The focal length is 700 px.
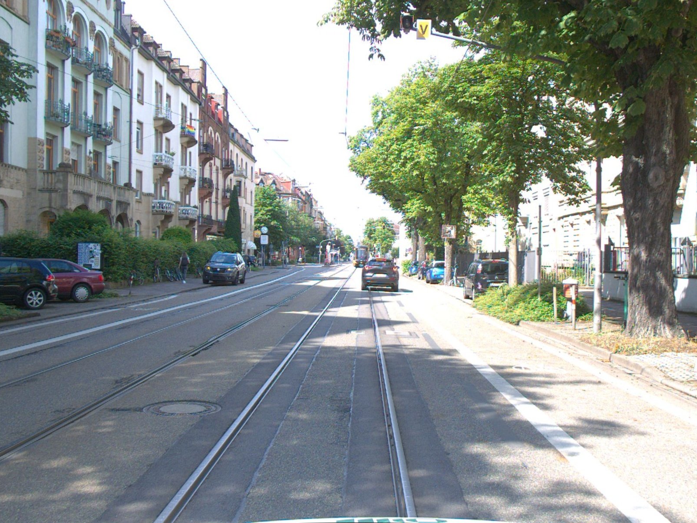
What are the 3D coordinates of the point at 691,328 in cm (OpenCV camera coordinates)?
(739, 137, 1512)

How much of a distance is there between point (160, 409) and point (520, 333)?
1057cm

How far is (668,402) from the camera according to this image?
8.27 m

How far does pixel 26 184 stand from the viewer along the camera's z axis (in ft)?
115

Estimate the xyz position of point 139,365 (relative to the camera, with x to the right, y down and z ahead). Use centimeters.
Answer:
(-294, 139, 992)

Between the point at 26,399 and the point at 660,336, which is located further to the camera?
the point at 660,336

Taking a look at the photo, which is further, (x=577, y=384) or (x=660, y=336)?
(x=660, y=336)

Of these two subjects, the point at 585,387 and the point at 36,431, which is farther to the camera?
the point at 585,387

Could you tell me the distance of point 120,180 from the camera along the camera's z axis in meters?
48.3

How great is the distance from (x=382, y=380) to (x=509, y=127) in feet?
49.6

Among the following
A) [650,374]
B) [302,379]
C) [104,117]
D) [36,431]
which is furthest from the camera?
[104,117]

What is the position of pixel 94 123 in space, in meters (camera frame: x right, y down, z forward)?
(-15.72, -8.15, 43.71)

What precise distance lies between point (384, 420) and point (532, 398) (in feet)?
6.78

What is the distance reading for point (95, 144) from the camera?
140 ft

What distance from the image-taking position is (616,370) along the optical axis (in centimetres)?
1067

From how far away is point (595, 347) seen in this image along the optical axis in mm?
12828

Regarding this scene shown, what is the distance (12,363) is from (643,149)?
1090 centimetres

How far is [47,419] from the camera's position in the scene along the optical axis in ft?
21.9

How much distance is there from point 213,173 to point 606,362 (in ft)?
229

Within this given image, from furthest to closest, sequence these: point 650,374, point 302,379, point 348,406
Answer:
point 650,374
point 302,379
point 348,406

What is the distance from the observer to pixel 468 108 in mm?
25677

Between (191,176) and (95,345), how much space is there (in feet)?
189

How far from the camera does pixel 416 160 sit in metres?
39.8
